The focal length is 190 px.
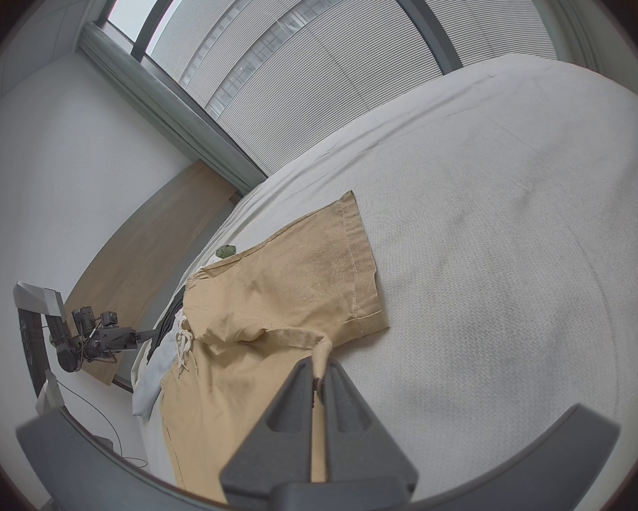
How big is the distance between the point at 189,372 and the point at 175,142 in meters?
1.56

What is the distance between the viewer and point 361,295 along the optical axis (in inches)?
5.69

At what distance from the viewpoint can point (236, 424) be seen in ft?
0.42

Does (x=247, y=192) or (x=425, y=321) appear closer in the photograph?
(x=425, y=321)

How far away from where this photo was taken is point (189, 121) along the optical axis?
3.050ft

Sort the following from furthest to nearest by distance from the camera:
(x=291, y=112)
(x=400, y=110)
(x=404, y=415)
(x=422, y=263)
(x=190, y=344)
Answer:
(x=291, y=112) → (x=400, y=110) → (x=190, y=344) → (x=422, y=263) → (x=404, y=415)

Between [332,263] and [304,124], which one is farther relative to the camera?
[304,124]

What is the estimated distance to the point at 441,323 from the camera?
10.3 cm

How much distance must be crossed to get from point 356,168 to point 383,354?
0.34 m

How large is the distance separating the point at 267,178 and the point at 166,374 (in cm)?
130.2

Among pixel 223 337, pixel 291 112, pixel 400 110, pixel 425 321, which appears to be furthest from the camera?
pixel 291 112

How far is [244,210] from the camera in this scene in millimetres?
928

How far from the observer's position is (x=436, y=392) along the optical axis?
7.9 cm

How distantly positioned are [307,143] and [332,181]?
906 mm

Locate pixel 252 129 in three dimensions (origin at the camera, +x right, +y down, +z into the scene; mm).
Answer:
(-447, -852, 1097)

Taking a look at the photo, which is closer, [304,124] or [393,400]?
[393,400]

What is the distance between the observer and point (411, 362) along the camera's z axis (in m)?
0.10

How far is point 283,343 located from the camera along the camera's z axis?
15.0 cm

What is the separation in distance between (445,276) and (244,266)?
0.35m

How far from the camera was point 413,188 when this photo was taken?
206mm

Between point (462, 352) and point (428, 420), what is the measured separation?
43 millimetres

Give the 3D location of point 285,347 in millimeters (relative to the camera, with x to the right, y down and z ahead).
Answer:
(-28, 77, 149)

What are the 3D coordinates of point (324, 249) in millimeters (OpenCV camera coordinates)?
(7, -7, 232)
